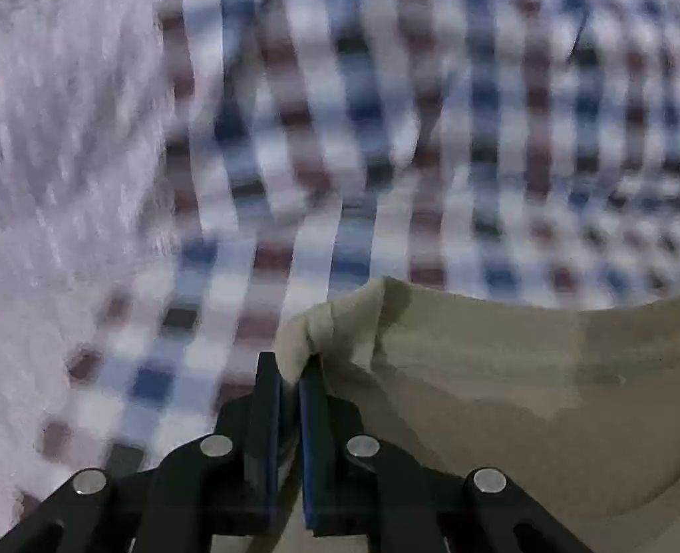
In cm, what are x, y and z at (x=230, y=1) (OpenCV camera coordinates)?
(-6.7, -18.3, 22.1)

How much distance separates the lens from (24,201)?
278 millimetres

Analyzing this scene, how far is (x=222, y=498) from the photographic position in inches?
2.56

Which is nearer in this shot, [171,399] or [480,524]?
[480,524]

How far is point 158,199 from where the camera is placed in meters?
0.271

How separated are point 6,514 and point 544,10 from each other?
48.6cm

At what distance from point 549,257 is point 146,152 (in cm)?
30.1

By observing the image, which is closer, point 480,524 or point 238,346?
point 480,524

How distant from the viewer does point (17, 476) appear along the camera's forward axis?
0.495ft

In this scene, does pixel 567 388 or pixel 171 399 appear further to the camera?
pixel 171 399

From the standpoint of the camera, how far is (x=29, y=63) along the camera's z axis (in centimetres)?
22.7

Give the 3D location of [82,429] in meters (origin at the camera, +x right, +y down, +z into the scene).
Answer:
(-0.133, 0.084, 0.176)

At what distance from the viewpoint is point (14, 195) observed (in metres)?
0.273

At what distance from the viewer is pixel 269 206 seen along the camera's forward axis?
28.3 cm

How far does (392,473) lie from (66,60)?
12.92 inches

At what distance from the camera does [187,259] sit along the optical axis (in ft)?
0.840

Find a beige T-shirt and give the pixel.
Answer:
(557, 398)

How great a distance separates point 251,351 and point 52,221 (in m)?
0.220
